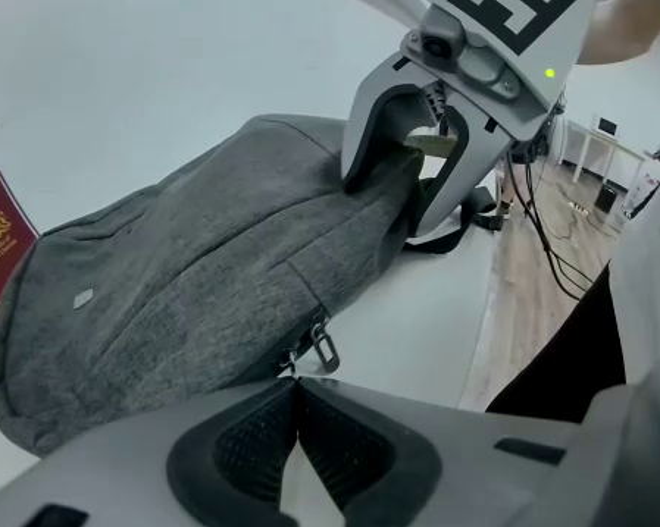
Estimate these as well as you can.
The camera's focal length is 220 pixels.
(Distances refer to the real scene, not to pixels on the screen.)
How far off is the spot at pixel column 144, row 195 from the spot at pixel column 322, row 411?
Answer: roughly 0.345 m
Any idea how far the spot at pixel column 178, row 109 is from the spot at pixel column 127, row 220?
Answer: It's about 0.353 m.
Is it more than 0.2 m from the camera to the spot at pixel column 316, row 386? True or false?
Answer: false
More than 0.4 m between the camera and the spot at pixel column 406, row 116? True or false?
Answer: false
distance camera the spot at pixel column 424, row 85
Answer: It's 0.126 m away.
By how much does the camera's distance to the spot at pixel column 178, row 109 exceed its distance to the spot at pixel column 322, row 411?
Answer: Estimated 0.297 m.
